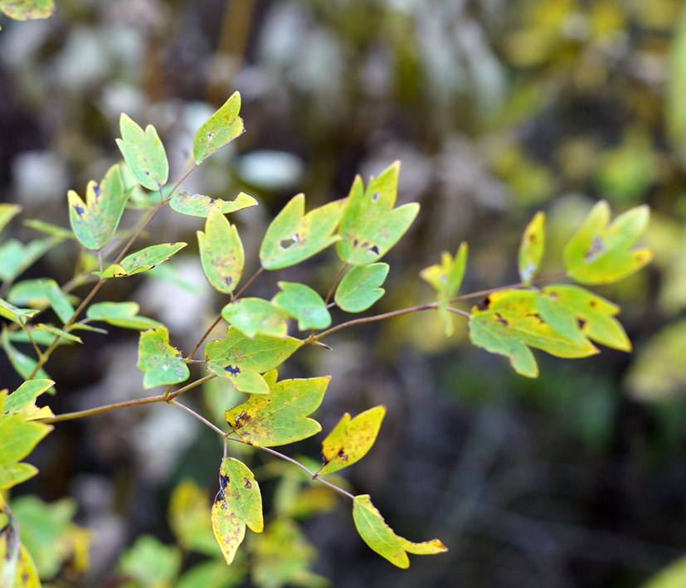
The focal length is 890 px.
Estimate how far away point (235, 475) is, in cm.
18.0
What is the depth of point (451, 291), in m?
0.19
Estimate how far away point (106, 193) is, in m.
0.19
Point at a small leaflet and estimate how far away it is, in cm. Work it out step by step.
Pixel: (519, 331)
Edges: (471, 311), (594, 354)
Size in the image = √((594 - 471)² + (354 - 311)²) = 130 px
Physical size ≈ 2.8 cm
Depth = focal length × physical size / size in the image = 890 × 2.8 / 130 = 19.2 cm
